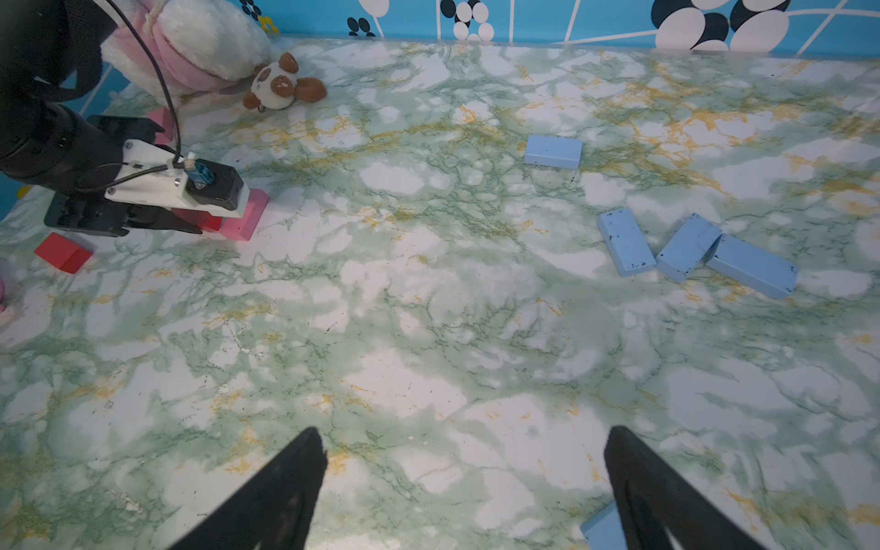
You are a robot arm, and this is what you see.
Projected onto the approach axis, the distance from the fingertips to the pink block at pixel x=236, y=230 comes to 10.4 inches.
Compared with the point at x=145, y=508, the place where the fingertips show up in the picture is higher.
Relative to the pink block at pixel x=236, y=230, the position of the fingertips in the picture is lower.
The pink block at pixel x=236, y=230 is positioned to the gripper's left.
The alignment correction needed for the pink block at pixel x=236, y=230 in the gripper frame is 9.9 inches to the left and 1.2 inches down.
